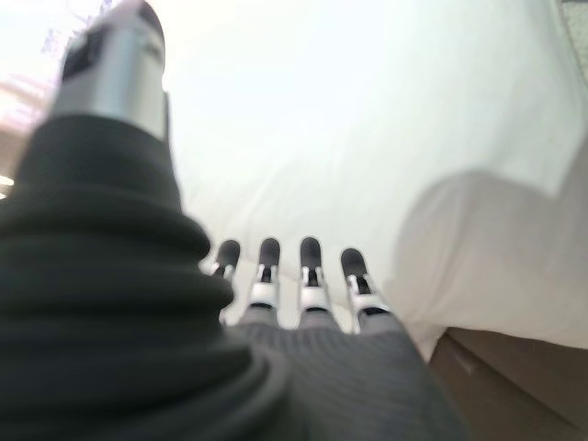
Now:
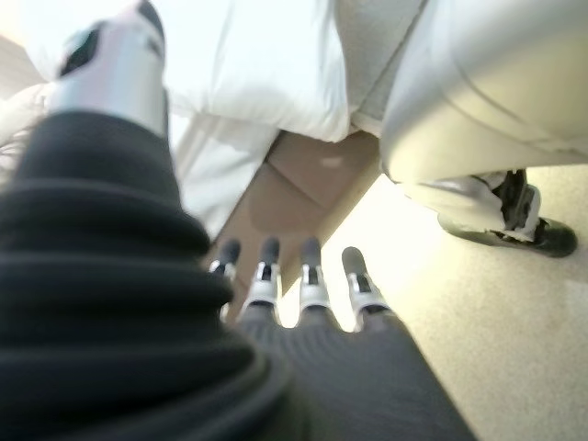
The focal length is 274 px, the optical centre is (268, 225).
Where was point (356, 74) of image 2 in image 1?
out of view
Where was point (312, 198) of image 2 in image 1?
[545, 412]
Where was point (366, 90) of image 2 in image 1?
out of view
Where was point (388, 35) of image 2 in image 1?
out of view
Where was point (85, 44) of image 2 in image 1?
on the gripper
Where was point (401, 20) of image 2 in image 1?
out of view
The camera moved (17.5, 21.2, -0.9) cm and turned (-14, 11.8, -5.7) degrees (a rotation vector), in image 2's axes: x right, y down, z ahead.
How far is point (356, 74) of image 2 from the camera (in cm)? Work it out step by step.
Match in image 1: out of view, so can't triangulate
Depth by eye ≈ 34.9 cm
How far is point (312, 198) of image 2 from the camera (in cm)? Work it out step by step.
Match in image 1: (545, 412)
Lens distortion: too large to triangulate
Depth by eye ≈ 44.8 cm
